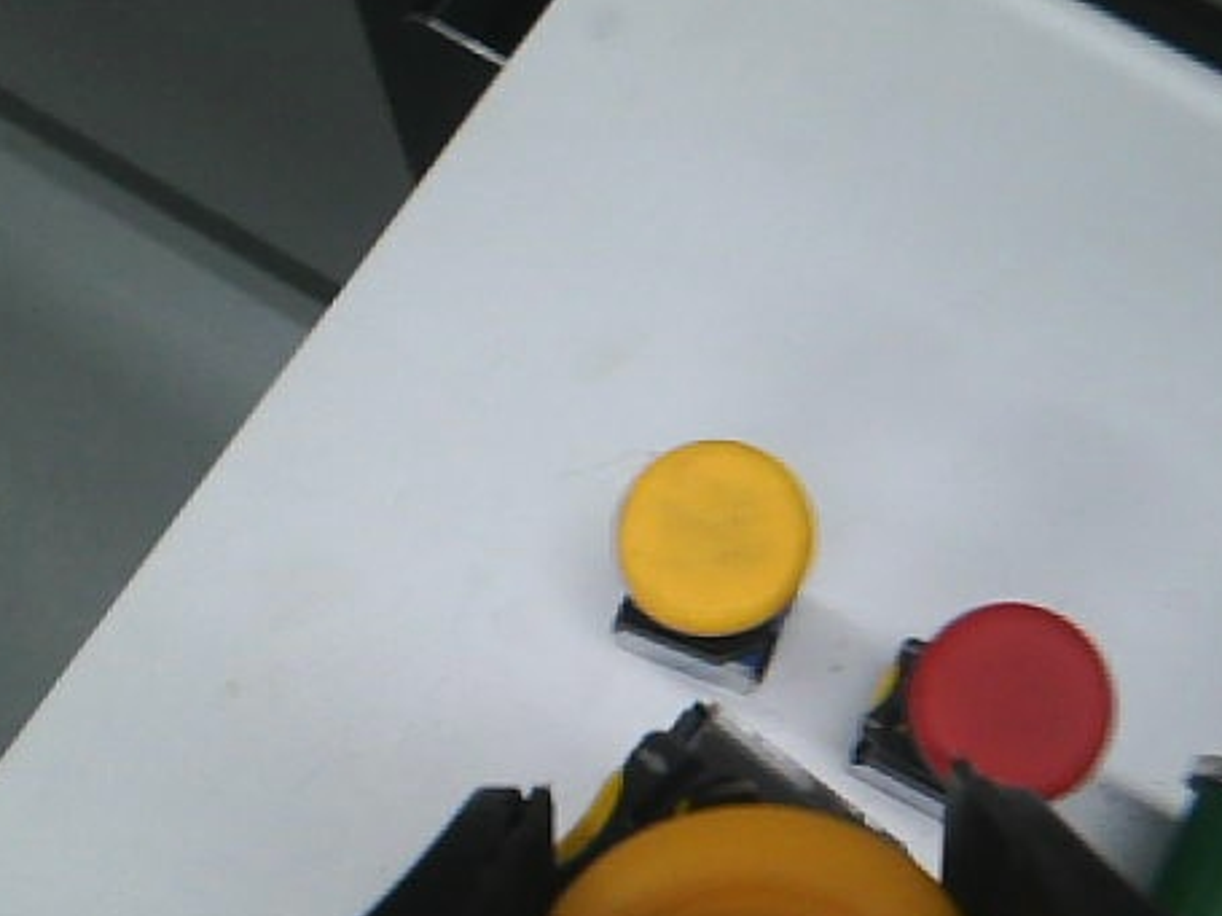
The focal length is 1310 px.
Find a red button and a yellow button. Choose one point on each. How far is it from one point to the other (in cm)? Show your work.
Red button: at (1013, 699), depth ≈ 24.3 cm
Yellow button: at (715, 527), depth ≈ 24.8 cm
Gap across the image ≈ 6.4 cm
Depth gap = 24.8 - 24.3 = 0.5 cm
Distance = sqrt(gap across the image^2 + depth gap^2) = sqrt(6.4^2 + 0.5^2) = 6.4 cm
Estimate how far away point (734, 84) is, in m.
0.356
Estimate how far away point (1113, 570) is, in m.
0.328
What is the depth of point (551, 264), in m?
0.340
